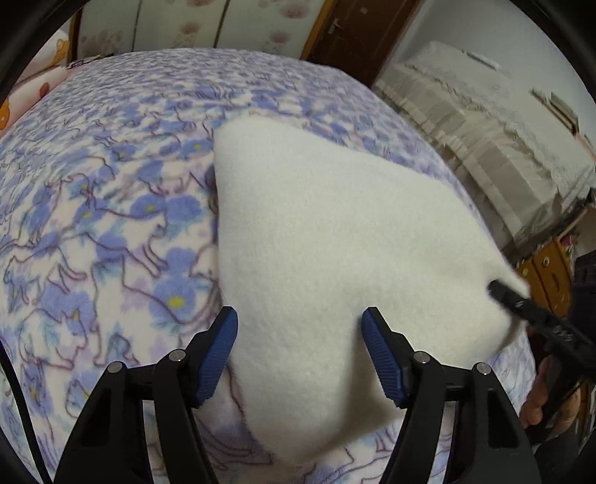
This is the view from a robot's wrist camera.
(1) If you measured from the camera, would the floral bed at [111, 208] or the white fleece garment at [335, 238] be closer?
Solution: the white fleece garment
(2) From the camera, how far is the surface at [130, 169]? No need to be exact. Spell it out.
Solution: twenty-three centimetres
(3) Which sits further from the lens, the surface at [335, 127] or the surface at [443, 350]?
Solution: the surface at [335, 127]
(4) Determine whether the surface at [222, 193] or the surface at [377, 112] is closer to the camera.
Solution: the surface at [222, 193]
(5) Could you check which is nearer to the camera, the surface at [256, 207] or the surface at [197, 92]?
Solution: the surface at [256, 207]
